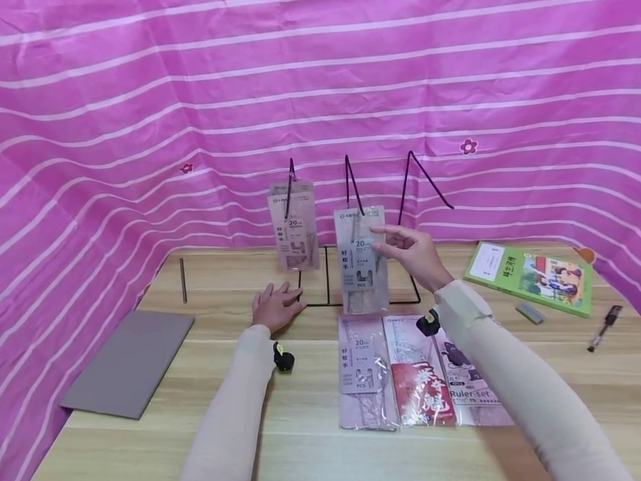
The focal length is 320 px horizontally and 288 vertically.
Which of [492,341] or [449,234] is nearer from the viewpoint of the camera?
[492,341]

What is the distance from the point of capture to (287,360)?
21.90 inches

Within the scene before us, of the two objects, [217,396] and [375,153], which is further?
[375,153]

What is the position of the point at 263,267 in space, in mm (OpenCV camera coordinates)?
(-140, 72, 787)

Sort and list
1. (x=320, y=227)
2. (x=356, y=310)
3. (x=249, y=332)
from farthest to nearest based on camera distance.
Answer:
(x=320, y=227)
(x=356, y=310)
(x=249, y=332)

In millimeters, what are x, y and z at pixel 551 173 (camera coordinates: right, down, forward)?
(481, -155, 701)

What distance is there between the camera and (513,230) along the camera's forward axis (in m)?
0.796

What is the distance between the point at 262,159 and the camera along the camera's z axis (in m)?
0.651

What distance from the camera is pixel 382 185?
0.711 metres

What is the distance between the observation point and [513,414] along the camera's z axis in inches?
15.36

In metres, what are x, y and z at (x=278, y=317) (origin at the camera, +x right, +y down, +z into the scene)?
(-0.078, 0.157, 0.593)

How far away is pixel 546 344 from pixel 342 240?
415 millimetres

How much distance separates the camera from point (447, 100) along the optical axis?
1.969 ft

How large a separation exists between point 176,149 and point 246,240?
11.65 inches

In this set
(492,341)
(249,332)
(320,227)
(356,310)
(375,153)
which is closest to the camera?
(492,341)

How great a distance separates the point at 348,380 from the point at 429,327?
165 mm

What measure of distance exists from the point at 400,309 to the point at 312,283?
19.8cm

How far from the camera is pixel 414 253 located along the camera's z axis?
0.510 meters

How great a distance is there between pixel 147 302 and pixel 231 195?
0.328m

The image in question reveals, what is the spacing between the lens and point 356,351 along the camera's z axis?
1.912 ft

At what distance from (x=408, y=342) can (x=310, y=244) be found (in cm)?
27.4

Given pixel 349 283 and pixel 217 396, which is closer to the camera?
pixel 217 396

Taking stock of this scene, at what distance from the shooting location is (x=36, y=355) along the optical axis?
0.459 metres
